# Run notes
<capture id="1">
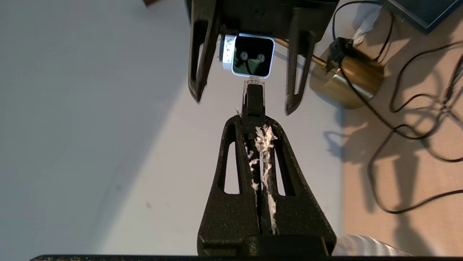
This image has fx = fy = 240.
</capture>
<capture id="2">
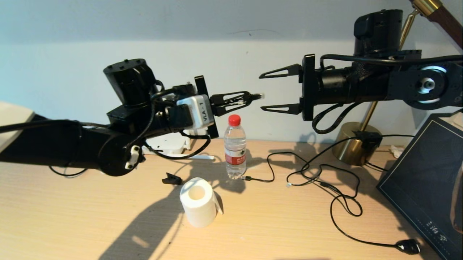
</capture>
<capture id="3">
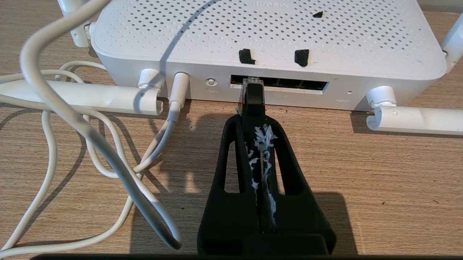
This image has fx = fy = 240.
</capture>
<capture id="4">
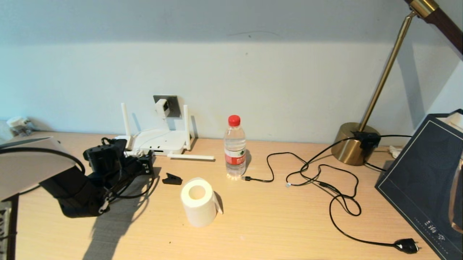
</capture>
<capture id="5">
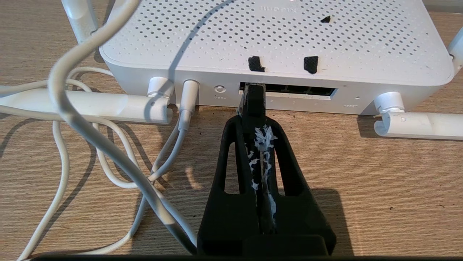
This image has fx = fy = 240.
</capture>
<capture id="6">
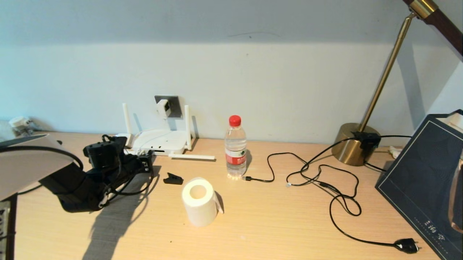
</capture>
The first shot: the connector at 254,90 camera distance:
11.9 cm
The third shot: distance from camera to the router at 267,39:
12.8 cm
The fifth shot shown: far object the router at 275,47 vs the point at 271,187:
the router at 275,47
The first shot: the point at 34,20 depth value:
37.1 cm
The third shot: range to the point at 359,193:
12.9 cm
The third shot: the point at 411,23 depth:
14.2 cm
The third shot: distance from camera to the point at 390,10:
14.5 cm
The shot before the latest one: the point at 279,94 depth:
13.8 cm
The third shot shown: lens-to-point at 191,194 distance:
12.6 cm
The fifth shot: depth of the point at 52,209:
11.2 cm
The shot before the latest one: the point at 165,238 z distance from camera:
11.9 cm
